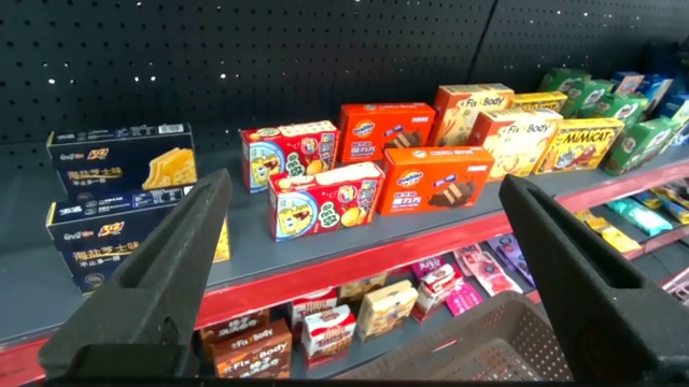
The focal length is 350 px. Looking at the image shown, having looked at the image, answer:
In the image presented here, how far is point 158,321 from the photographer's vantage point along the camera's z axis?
7.4cm

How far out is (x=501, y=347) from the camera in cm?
56.0

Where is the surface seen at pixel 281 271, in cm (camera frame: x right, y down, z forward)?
(-8.1, 10.0, 45.4)

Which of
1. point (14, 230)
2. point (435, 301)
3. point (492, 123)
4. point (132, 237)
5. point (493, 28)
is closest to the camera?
point (132, 237)

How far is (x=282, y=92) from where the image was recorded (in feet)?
2.062

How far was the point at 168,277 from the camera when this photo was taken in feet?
0.259

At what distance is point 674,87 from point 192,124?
48.47 inches

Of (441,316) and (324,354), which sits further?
(441,316)

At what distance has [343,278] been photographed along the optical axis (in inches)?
19.78

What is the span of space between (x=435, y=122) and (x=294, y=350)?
0.581 meters

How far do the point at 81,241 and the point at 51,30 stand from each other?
0.952 feet

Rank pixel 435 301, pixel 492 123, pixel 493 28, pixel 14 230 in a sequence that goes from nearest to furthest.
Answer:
1. pixel 14 230
2. pixel 492 123
3. pixel 493 28
4. pixel 435 301

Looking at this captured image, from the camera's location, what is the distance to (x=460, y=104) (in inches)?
26.23

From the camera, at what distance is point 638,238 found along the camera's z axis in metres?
1.284

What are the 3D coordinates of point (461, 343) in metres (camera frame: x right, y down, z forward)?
(0.175, 0.223, 0.521)

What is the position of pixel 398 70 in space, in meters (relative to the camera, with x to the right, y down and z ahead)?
(0.110, -0.248, 0.701)

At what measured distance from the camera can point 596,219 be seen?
4.283ft

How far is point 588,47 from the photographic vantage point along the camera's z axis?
0.898 m

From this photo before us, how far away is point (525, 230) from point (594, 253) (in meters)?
0.023

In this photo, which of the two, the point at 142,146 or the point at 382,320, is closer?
the point at 142,146

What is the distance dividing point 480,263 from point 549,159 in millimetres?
445

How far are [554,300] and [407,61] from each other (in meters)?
0.674

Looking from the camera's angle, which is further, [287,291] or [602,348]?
[287,291]
